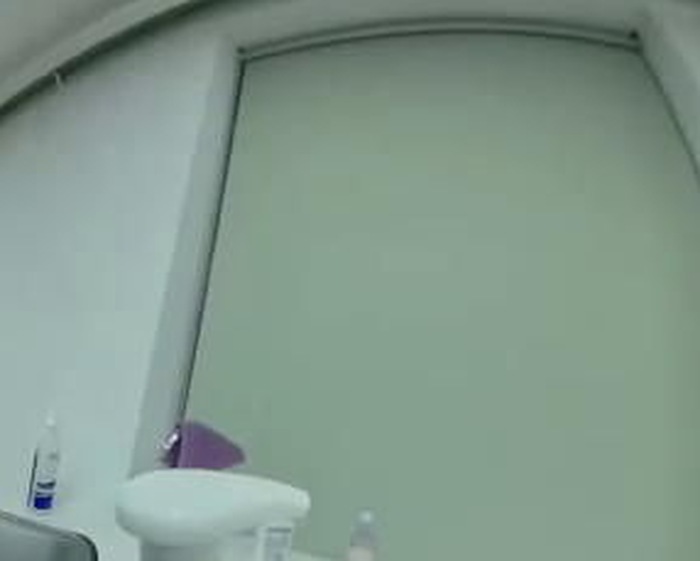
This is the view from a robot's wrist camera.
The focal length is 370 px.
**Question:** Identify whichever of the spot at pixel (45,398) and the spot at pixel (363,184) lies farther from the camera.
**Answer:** spot at pixel (363,184)

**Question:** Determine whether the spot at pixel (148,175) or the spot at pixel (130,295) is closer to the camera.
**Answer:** spot at pixel (130,295)

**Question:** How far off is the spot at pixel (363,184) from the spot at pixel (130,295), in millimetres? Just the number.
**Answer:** 748

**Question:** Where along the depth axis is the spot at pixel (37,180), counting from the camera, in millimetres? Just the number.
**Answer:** 1251

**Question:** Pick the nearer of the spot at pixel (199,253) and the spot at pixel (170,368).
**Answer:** spot at pixel (170,368)

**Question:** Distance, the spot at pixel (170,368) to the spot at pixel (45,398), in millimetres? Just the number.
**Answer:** 423

